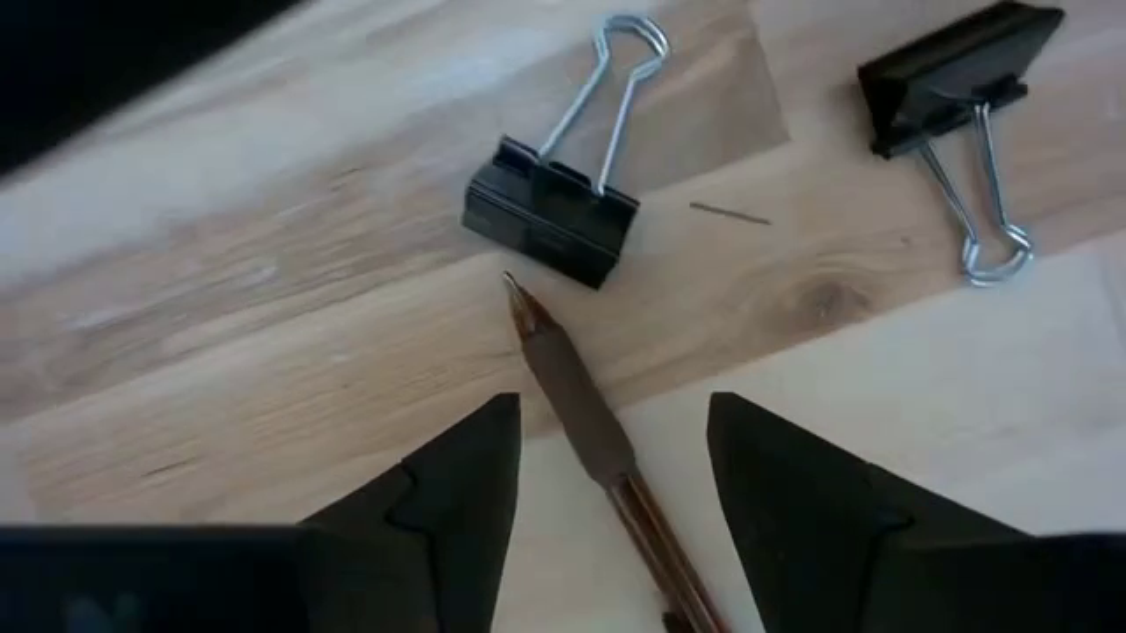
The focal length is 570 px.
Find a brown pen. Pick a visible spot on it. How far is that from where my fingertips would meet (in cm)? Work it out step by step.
Where the fingertips would meet: pixel (620, 421), depth ≈ 11.0 cm
Brown pen: pixel (581, 396), depth ≈ 12.6 cm
Ahead = object depth - fingertip depth = 12.6 - 11.0 = 1.6 cm
Right of the fingertips ≈ -0.7 cm
Down from the fingertips ≈ -0.3 cm
Total distance = sqrt(ahead^2 + right^2 + down^2) = sqrt(1.6^2 + (-0.7)^2 + (-0.3)^2) = 1.8 cm
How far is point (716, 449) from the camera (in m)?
0.101
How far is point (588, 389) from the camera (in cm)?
12.6
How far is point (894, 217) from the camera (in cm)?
12.5
